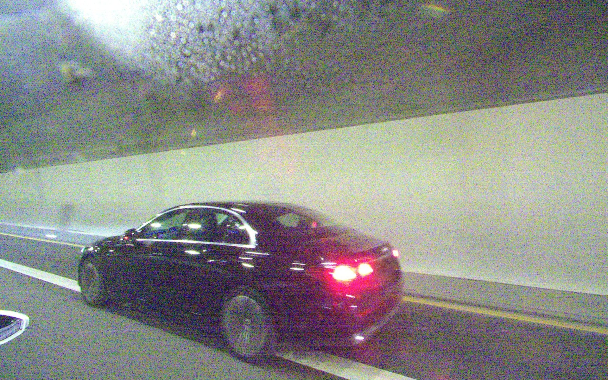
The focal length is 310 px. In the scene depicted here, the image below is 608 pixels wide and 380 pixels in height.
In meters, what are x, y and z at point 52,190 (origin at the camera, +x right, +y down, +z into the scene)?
(-12.62, -0.24, 15.58)

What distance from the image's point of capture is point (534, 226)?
533 centimetres

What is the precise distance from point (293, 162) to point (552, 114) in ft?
17.0

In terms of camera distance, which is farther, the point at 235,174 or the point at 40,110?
the point at 40,110

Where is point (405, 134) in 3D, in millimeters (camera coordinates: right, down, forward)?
(2054, -1209, 6344)

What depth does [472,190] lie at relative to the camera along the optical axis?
587 centimetres

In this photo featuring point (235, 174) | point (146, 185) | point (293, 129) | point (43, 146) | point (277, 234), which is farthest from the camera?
point (43, 146)

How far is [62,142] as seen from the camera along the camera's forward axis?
13.5 meters

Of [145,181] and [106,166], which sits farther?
[106,166]

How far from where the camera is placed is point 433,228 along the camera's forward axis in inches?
242

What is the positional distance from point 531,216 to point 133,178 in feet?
40.3

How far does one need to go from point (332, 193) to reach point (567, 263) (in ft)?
14.5

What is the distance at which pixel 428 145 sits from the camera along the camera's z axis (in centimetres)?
617

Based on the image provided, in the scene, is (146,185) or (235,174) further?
(146,185)

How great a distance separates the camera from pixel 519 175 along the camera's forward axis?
17.9 ft

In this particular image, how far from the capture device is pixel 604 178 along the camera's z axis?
488cm

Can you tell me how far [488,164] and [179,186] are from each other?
890 cm

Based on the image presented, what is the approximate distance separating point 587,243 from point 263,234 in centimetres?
523

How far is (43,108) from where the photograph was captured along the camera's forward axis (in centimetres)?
1259

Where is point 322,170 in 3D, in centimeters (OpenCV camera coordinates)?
(44, -58, 751)

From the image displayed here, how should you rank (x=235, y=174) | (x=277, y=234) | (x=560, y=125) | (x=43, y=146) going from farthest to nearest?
(x=43, y=146) → (x=235, y=174) → (x=560, y=125) → (x=277, y=234)

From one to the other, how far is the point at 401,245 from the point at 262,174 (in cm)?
408

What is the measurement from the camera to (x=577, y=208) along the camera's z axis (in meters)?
5.05
